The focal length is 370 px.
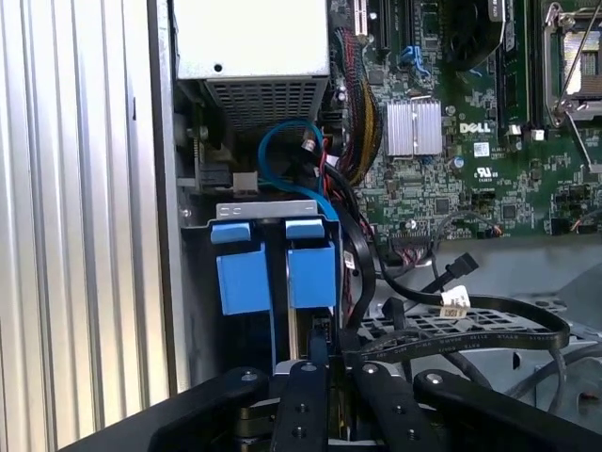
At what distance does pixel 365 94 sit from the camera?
0.723ft

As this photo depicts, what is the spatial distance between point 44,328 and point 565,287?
0.418 metres

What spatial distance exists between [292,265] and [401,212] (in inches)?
6.56

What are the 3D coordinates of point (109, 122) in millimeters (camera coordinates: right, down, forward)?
(-159, -89, 306)

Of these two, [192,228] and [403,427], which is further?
[192,228]

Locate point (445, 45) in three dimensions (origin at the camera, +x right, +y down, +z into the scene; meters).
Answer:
(0.117, -0.149, 0.299)

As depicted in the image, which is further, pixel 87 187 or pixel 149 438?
pixel 87 187

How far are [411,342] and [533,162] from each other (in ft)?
0.717

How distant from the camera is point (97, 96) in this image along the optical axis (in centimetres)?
30.5

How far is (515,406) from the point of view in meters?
0.089

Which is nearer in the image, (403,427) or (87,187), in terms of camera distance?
(403,427)

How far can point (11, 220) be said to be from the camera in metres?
0.302

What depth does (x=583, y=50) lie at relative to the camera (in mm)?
304

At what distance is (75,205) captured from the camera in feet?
1.002

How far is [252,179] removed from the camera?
216 millimetres

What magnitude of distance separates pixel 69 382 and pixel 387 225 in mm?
296

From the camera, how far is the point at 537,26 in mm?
301

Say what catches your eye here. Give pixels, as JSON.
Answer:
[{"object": "thin blue cable", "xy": [262, 156]}, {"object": "flat black disk wire", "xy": [489, 340]}]
